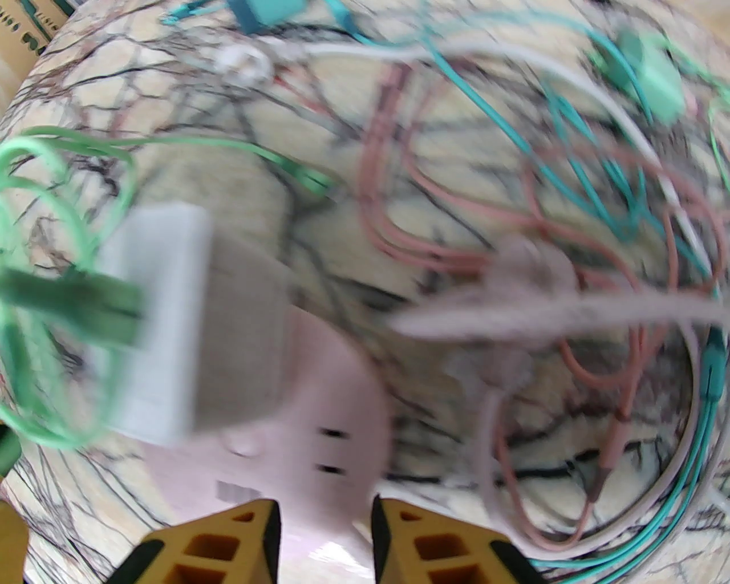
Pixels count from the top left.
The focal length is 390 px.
Guess how far pixel 276,486 is from the lens. (Unit: inches) No need to be exact. Just the number. 5
Is the distance from the camera to pixel 81,571 smaller than the distance from the camera to pixel 211,431? (Y/N) N.
Who is nearer to the camera, pixel 321,455 or pixel 197,532? pixel 197,532
Estimate depth: pixel 254,22. (Unit: inches) No need to be exact. Just the number. 7
So how far away from us is pixel 620,243 in this picture? (Unit: inches) No need to be exact. Just the number. 5
Pixel 197,532 and pixel 321,455: distance? (Unit: inches) No need to be exact. Just the number. 2
Pixel 276,486 is how far from pixel 620,243? (Unit: inches) No need to be exact. Just the number. 7
